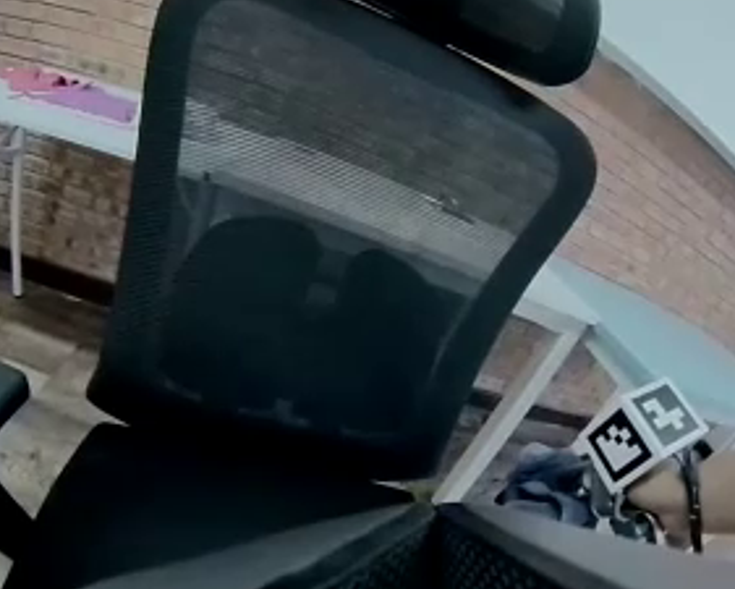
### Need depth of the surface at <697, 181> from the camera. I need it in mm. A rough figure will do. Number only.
1186

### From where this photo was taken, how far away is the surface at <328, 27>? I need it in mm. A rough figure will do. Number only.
358

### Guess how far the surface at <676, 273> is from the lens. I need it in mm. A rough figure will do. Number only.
1365

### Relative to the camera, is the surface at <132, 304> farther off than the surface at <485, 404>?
no

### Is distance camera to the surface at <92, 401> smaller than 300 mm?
no

